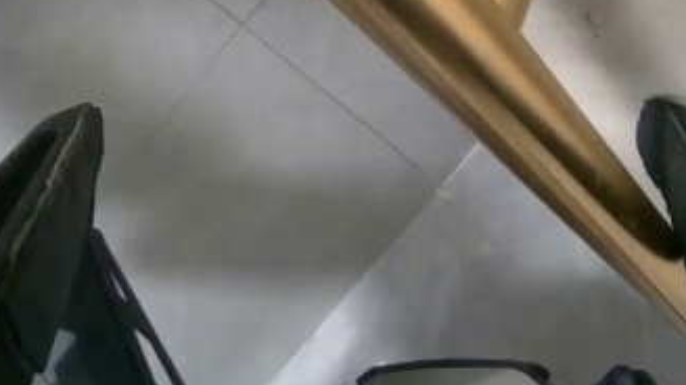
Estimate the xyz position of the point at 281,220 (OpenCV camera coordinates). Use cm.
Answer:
(-7.0, 3.2, 79.4)

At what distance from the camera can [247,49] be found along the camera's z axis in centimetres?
63.8

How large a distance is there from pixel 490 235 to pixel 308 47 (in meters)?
0.350

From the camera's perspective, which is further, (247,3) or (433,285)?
(433,285)

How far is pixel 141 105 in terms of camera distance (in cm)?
63.7

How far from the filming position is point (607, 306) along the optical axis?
742mm

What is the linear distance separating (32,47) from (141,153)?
15.1 cm

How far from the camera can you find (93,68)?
59.4cm

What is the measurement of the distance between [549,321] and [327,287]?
27.5 cm

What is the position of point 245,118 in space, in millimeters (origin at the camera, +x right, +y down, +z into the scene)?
(-97, -75, 687)

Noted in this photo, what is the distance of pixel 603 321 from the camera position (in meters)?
0.741

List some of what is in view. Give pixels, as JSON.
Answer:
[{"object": "handle", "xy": [507, 76]}]

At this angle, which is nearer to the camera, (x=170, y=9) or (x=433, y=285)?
(x=170, y=9)

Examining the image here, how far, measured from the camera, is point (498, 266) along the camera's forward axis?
33.38 inches

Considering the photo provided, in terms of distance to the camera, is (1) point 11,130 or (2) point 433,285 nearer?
(1) point 11,130

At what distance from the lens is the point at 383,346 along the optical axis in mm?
915

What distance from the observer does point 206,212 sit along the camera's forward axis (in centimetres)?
74.8

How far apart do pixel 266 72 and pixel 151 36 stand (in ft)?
0.386
